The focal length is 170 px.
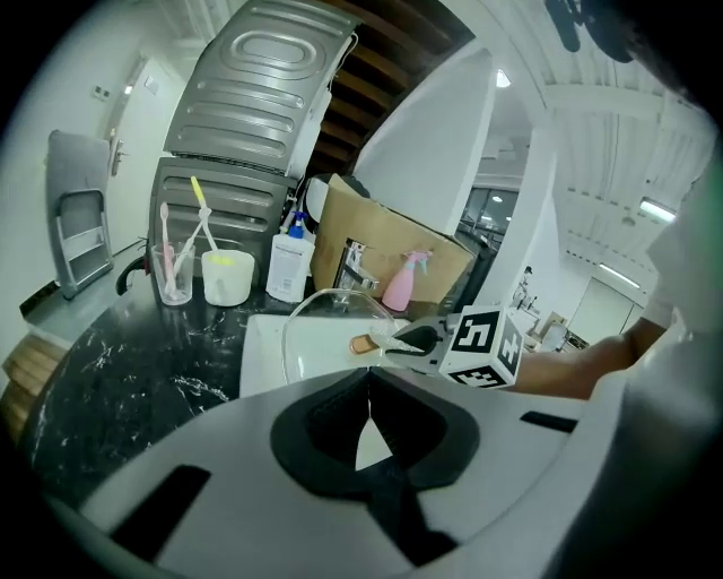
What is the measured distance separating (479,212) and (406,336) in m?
6.32

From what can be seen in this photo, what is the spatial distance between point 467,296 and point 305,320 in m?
1.62

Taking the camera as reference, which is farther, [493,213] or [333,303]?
[493,213]

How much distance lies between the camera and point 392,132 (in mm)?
1419

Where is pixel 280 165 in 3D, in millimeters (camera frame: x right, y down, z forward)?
(-291, -413, 488)

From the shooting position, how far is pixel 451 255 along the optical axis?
1.997ft

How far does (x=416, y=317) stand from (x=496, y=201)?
19.846ft

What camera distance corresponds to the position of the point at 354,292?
453mm

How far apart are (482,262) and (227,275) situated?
5.983 ft

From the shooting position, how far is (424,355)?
0.24m

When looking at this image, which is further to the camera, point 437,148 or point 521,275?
point 521,275

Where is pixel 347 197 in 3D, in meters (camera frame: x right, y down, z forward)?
(-0.061, -0.308, 0.563)

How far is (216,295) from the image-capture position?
0.820 ft

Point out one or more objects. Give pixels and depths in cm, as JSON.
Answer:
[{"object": "lid", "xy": [322, 311], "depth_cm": 40.6}]

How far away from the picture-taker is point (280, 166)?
1.607ft

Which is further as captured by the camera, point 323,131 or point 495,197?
point 495,197

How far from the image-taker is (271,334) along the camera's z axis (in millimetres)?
327

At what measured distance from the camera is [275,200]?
0.53m
